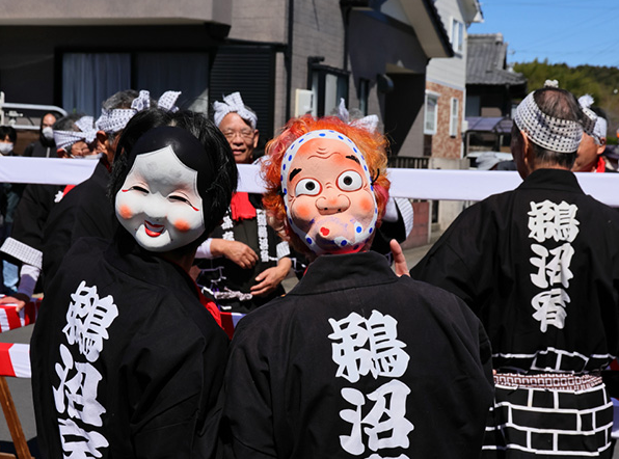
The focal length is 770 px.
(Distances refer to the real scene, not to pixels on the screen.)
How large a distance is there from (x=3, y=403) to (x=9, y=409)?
0.04m

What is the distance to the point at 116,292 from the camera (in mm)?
1794

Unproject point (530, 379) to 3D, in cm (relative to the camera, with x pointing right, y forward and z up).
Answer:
(77, 266, -52)

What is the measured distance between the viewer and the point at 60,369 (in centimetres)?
186

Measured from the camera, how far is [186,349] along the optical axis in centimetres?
169

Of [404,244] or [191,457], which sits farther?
[404,244]

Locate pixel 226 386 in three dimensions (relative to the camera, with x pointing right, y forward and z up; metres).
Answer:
(-0.18, 1.65, -0.34)

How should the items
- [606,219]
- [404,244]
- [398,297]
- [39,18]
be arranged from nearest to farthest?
[398,297], [606,219], [39,18], [404,244]

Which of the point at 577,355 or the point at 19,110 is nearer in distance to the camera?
the point at 577,355

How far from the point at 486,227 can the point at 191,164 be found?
126 cm

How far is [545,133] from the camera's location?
269 cm

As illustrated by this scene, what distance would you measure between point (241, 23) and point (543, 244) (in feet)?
32.7

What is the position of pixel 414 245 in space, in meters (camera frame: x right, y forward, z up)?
(2.07, 15.08, -0.32)

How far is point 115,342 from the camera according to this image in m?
1.74

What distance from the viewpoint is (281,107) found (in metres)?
12.1

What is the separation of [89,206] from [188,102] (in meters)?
9.63

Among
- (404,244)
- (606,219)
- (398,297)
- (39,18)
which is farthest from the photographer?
(404,244)

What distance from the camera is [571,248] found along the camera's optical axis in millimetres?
2573

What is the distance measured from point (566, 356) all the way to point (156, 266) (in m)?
1.52

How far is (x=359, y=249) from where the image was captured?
5.62 feet

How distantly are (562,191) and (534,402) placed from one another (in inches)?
28.8

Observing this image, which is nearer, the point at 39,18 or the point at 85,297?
the point at 85,297

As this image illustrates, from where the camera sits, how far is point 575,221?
8.54 ft
